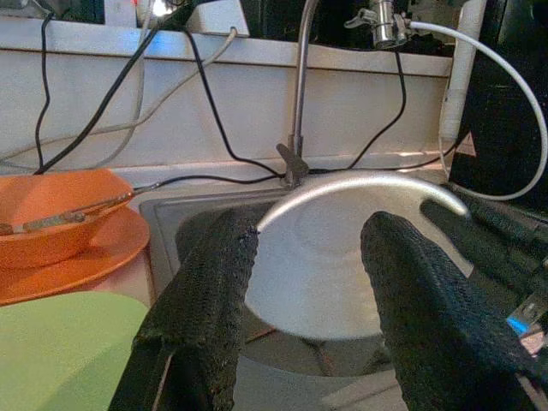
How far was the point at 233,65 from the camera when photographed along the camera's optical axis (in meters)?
0.565

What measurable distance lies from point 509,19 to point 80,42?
0.654 m

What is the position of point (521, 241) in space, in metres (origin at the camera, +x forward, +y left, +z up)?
(0.183, -0.131, -0.018)

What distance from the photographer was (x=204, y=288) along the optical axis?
0.221 ft

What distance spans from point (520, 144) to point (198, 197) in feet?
1.717

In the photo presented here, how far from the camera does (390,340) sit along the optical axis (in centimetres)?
8.0

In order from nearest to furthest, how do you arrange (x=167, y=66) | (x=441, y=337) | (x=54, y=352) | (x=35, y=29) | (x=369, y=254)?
(x=441, y=337)
(x=369, y=254)
(x=54, y=352)
(x=35, y=29)
(x=167, y=66)

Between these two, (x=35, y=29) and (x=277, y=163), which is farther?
(x=277, y=163)

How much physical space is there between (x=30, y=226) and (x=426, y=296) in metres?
0.290

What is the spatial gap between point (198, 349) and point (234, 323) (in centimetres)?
1.4

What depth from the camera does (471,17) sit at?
60.8 centimetres

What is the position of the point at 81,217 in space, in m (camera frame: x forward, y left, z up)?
(0.230, 0.131, -0.006)

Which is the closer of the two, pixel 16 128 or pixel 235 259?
pixel 235 259

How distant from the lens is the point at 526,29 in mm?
535

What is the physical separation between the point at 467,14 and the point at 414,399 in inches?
29.17

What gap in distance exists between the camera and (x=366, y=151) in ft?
2.283

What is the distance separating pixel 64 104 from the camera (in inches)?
19.01

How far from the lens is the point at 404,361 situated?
0.072m

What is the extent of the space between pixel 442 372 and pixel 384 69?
0.680 meters

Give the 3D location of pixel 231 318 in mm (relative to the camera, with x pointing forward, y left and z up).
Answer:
(71, 9, -22)

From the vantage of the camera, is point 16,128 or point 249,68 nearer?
point 16,128

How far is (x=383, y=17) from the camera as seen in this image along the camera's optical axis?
1.243 ft

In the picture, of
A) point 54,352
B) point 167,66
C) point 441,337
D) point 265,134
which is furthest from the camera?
point 265,134
